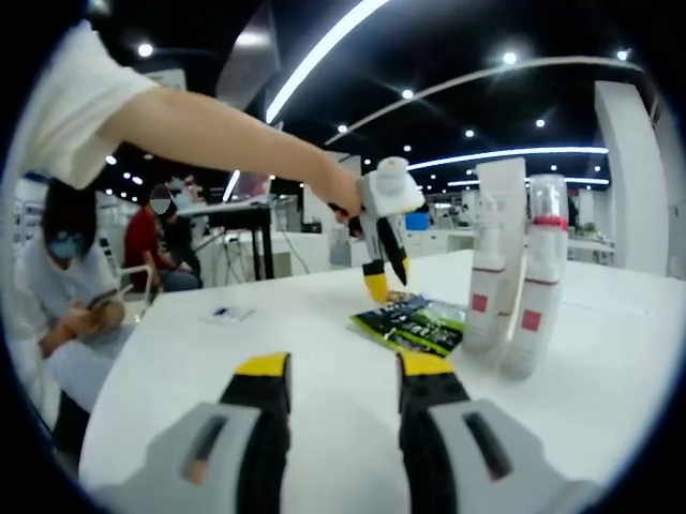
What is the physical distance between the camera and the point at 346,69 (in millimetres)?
2057

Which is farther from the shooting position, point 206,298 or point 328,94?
point 328,94

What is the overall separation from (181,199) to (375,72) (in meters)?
2.74

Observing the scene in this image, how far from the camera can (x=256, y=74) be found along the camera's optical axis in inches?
18.45

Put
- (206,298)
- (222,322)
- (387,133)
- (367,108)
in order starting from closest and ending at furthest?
(222,322) → (206,298) → (367,108) → (387,133)

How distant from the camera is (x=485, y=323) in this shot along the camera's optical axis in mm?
167

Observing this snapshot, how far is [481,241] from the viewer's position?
0.17 metres

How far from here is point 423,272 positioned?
21.24 inches

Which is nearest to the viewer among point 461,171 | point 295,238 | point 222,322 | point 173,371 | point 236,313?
point 173,371

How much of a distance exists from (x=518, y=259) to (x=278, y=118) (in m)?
4.11

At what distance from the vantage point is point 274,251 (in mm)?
1913

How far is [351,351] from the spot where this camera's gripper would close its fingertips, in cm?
9.1

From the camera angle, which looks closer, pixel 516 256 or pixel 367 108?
pixel 516 256

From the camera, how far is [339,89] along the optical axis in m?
2.53

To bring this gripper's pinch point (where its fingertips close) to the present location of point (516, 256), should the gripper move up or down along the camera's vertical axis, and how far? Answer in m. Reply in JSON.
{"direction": "up", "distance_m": 0.055}

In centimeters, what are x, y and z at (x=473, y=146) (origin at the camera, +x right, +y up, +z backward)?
(275.4, 234.6, -382.0)

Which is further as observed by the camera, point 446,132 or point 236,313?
point 446,132

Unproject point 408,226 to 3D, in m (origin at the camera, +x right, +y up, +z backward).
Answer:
(0.915, 0.414, -3.089)

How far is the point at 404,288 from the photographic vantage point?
1.367ft

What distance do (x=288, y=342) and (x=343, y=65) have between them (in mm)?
2971

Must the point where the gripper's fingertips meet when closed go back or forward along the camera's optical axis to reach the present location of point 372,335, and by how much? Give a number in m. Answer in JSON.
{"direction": "forward", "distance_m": 0.113}

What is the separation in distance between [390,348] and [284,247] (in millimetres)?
1837

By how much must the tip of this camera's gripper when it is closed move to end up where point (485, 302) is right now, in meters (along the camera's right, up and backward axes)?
(0.111, 0.014, -0.037)

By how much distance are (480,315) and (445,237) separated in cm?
250.1

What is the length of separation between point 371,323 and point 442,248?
2.48 metres

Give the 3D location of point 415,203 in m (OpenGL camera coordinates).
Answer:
(0.092, 0.067, -0.278)

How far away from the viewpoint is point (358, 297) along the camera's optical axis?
0.37 meters
